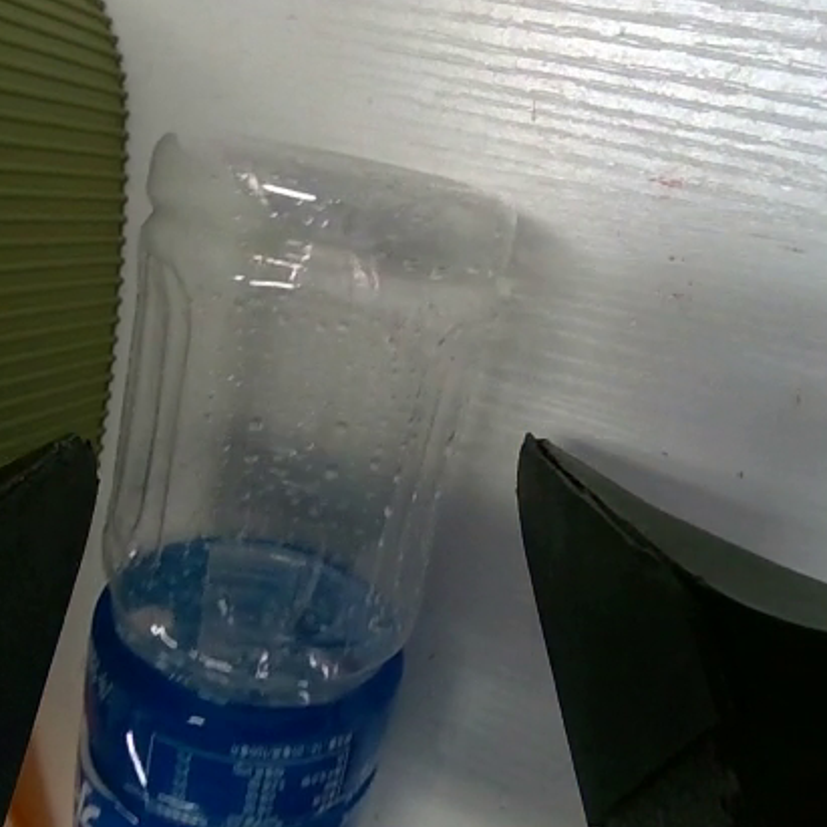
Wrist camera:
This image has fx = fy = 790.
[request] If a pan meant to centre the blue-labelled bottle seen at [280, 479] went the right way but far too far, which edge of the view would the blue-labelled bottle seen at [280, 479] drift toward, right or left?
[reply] right
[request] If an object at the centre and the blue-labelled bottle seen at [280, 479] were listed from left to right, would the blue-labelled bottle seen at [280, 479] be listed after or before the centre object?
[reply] before
